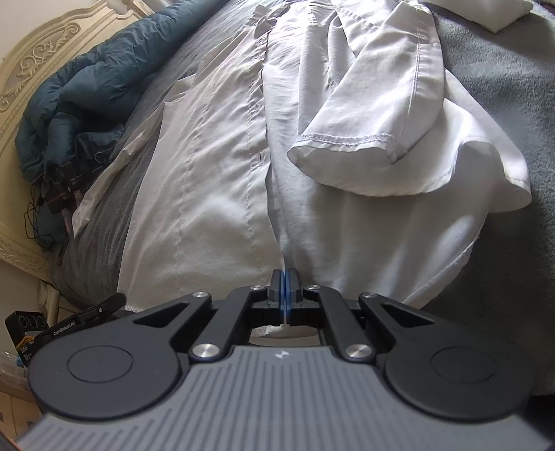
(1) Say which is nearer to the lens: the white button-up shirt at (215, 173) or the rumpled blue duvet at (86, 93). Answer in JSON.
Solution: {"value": "white button-up shirt"}
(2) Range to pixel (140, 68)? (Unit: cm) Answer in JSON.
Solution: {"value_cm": 78.9}
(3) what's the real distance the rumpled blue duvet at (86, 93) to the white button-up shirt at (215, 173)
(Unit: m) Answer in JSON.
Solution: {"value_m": 0.827}
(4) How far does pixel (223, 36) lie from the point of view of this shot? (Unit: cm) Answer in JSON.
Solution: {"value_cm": 60.0}
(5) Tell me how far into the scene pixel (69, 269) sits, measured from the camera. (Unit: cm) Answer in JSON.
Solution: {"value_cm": 51.2}
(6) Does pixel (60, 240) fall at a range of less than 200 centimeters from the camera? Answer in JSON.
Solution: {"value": true}
